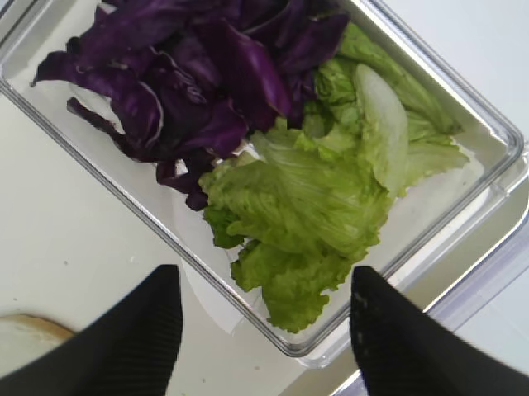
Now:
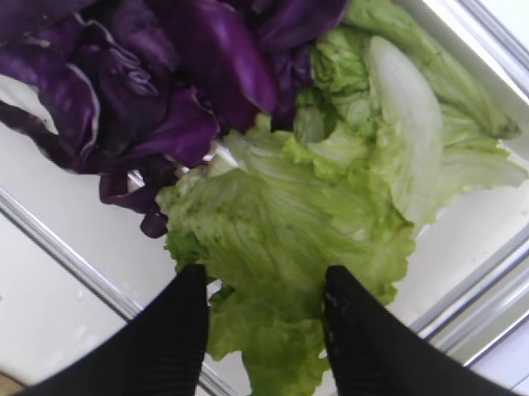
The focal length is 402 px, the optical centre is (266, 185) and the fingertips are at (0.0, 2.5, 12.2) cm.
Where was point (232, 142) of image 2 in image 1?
[256, 140]
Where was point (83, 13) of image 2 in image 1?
[155, 46]
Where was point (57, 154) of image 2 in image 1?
[126, 148]
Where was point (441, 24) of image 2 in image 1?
[404, 55]
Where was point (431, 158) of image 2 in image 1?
[400, 148]
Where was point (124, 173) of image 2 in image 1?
[173, 163]
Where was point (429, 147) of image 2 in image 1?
[398, 140]
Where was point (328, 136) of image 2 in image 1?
[327, 134]
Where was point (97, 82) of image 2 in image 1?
[159, 95]
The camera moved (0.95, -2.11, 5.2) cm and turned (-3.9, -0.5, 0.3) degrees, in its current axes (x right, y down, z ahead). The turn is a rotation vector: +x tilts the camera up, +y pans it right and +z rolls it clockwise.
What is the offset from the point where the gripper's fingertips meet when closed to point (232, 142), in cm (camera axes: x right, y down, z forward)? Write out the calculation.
Match in image 1: (256, 140)
Lens distortion: small
With the camera's turn undone = (256, 140) rotated by (3.9, 0.5, -0.3) degrees = (259, 112)
Parallax in y = 112 - 142 = -30 px
Pixels from centre = 112 - 185 = -73 px
Depth = (focal length * move down - pixels from centre * move ahead) / parallax = (402 * (-2.11) - (-73) * 5.2) / (-30) = (-848.22 - (-379.6)) / (-30) = -468.62 / (-30) = 15.6 cm
Right of the camera = (x - centre x) * depth / focal length = (232 - 266) * 15.6 / 402 = -1.3 cm
Down from the camera = (y - centre y) * depth / focal length = (142 - 185) * 15.6 / 402 = -1.7 cm
Offset = (right, down, depth) - fingertips = (-1.3, -1.7, 15.6) - (0.0, 2.5, 12.2) = (-1.3, -4.2, 3.4) cm
Is that point where the fingertips would close? no
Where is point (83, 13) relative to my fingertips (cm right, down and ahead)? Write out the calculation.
Match in image 1: (155, 46)
Lens distortion: small
With the camera's turn undone = (155, 46) rotated by (3.9, 0.5, -0.3) degrees = (155, 16)
Parallax in x = 155 - 83 = 72 px
Pixels from centre = 155 - 266 = -111 px
Depth = (focal length * move right - pixels from centre * move ahead) / parallax = (402 * 0.95 - (-111) * 5.2) / 72 = (381.9 - (-577.2)) / 72 = 959.1 / 72 = 13.3 cm
Right of the camera = (x - centre x) * depth / focal length = (83 - 266) * 13.3 / 402 = -6.1 cm
Down from the camera = (y - centre y) * depth / focal length = (13 - 185) * 13.3 / 402 = -5.7 cm
Offset = (right, down, depth) - fingertips = (-6.1, -5.7, 13.3) - (0.0, 2.5, 12.2) = (-6.1, -8.2, 1.1) cm
Is that point where the fingertips would close? no
